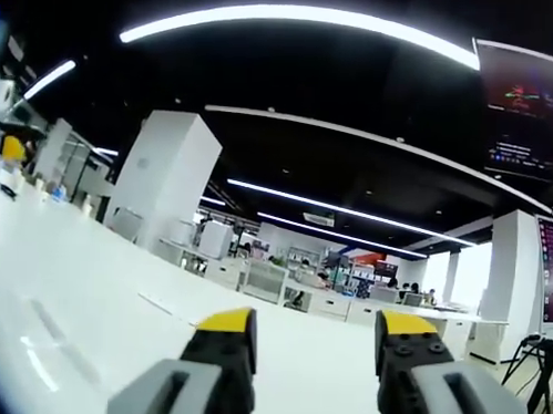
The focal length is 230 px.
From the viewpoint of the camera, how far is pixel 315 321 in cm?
85.7

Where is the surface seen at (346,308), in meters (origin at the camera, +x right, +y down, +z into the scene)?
(0.656, 1.000, 2.063)

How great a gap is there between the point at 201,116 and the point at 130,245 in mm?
2696

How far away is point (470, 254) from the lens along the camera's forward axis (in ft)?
12.579

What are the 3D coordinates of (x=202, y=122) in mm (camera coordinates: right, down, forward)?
(-1170, -1276, 3289)

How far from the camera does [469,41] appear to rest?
3.117 ft

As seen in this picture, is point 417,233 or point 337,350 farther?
point 417,233

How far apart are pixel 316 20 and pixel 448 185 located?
117.31 inches

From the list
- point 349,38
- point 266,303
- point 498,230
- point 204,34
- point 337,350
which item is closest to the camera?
point 337,350

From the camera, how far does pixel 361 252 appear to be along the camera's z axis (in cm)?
445.6

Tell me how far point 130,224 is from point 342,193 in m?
3.538

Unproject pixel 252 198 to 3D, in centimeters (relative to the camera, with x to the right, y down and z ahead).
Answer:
(-50.5, -17.1, 482.2)

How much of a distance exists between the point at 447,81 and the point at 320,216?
11.220 ft

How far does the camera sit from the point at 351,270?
436.8cm

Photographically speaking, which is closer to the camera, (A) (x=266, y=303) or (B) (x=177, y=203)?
(A) (x=266, y=303)

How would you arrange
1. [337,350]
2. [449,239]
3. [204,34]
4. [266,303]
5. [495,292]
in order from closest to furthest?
[337,350]
[266,303]
[204,34]
[495,292]
[449,239]

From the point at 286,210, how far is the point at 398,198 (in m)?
2.163

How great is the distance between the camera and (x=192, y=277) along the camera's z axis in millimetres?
1016

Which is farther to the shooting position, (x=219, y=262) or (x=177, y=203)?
(x=177, y=203)

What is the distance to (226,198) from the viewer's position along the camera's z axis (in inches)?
192.05

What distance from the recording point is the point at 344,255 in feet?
14.693

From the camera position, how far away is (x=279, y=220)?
471.2 centimetres

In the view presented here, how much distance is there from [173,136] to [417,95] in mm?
3154
